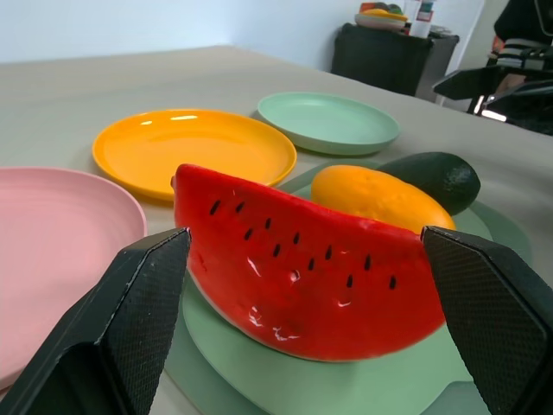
If you measured from the camera, how much farther would the spot at (4, 183) be than the spot at (99, 298)? Answer in mm.
191

If you measured from the camera, how much farther would the spot at (399, 35) be than the spot at (384, 192)? Answer in mm.
951

Next: the spot at (38, 286) or the spot at (136, 147), which is closer to the camera?
spot at (38, 286)

